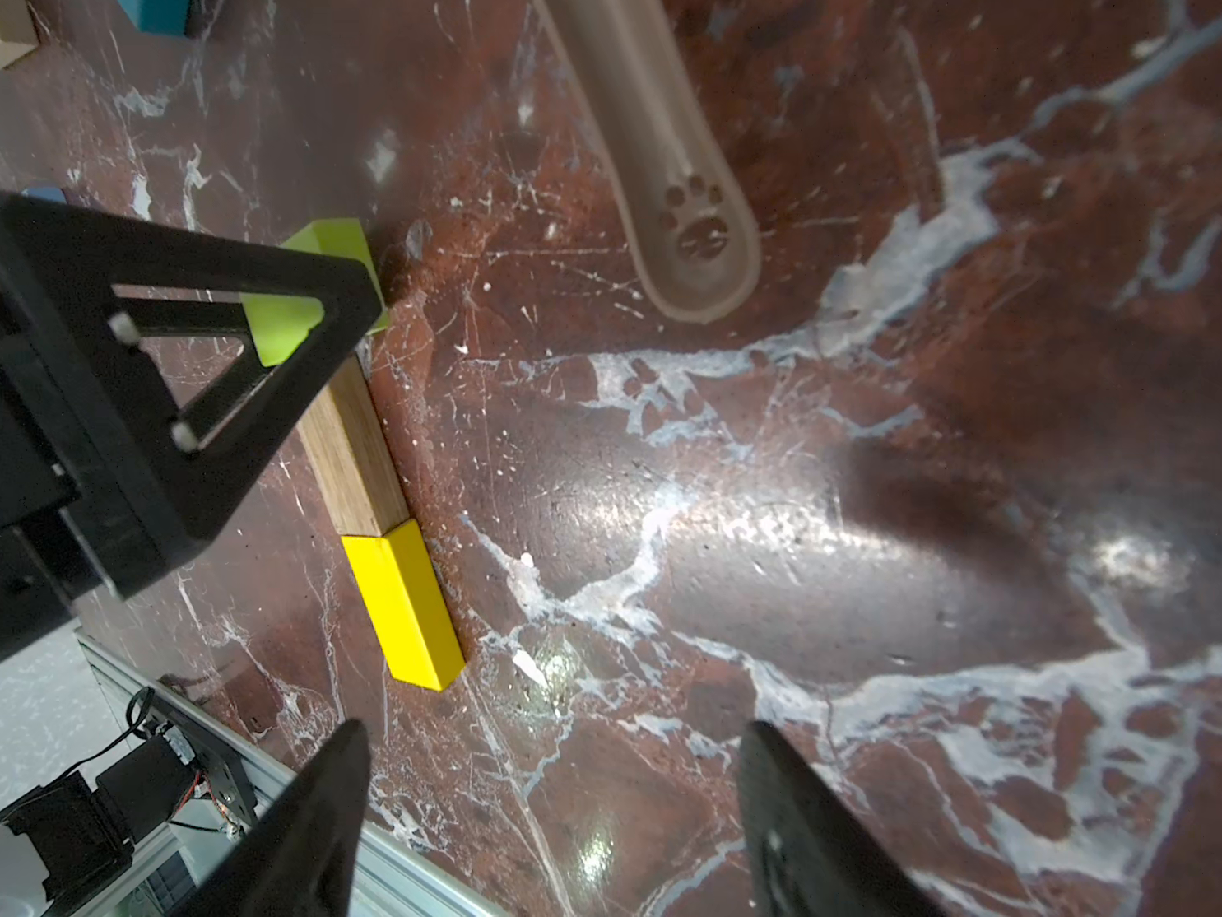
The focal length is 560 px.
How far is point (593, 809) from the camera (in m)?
0.204
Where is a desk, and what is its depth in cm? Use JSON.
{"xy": [934, 544], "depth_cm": 11.1}
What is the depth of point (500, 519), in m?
0.181
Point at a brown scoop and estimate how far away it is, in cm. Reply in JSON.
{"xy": [621, 74], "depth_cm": 9.8}
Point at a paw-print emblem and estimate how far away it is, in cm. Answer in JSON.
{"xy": [696, 225], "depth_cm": 10.4}
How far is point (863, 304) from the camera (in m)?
0.105
